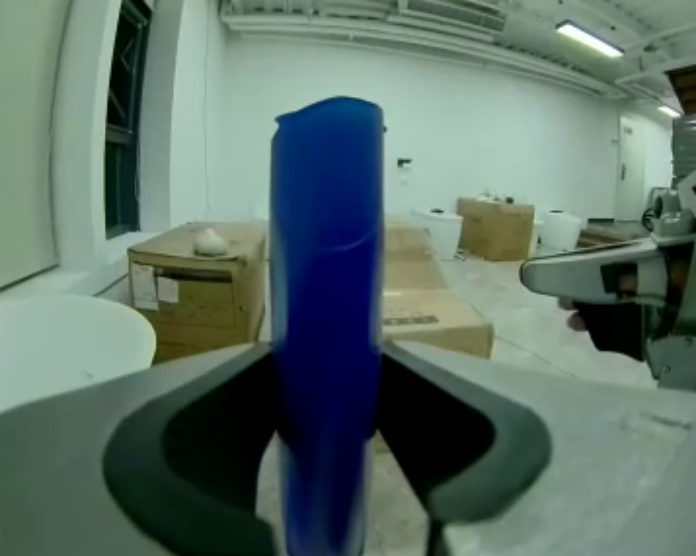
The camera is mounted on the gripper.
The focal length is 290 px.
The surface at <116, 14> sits 0.67 metres from the camera.
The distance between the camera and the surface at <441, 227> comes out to 2.99 metres.
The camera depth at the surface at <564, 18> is 2.11 metres.
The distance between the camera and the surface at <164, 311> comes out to 0.99 metres.
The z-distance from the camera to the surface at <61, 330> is 0.49 metres.
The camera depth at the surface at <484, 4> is 1.93 metres.
